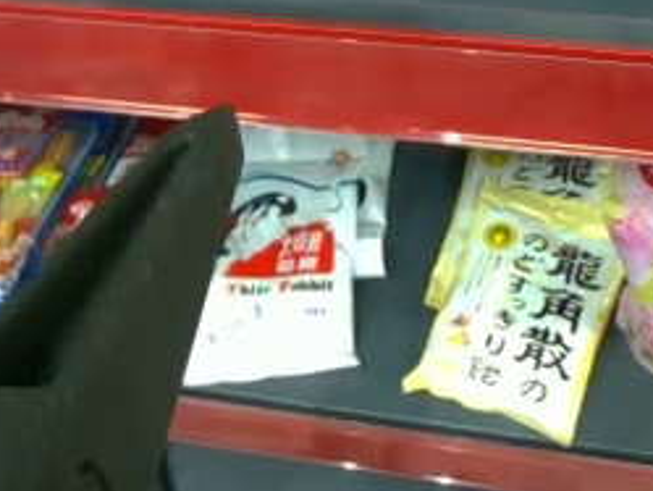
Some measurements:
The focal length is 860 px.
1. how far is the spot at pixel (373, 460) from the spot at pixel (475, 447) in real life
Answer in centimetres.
About 8.9 cm
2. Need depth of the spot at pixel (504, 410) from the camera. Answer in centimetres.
About 59.7 cm
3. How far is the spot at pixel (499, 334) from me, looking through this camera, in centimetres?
About 61.8 cm
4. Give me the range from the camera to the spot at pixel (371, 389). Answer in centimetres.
About 64.3 cm
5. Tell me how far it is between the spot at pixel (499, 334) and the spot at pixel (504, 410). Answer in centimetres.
About 5.4 cm
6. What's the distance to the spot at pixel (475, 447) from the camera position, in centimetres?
About 61.2 cm
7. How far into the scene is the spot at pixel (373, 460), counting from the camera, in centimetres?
About 66.5 cm
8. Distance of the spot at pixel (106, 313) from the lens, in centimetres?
About 9.3 cm
